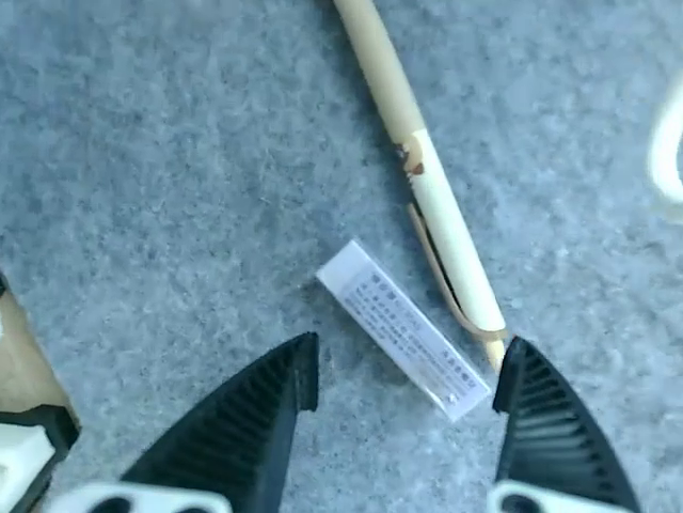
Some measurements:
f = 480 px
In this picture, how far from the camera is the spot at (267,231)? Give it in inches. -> Measured from the camera, the spot at (267,231) is 5.8in away.
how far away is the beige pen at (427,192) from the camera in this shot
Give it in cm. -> The z-distance from the camera to the beige pen at (427,192) is 14.1cm.
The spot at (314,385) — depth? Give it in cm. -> The distance between the lens and the spot at (314,385) is 12.3cm.
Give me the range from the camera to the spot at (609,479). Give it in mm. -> The camera is separated from the spot at (609,479) by 81mm.
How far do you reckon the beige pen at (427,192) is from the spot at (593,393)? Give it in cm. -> The vector from the beige pen at (427,192) to the spot at (593,393) has a length of 8.5cm.
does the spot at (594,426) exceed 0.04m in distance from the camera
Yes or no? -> yes
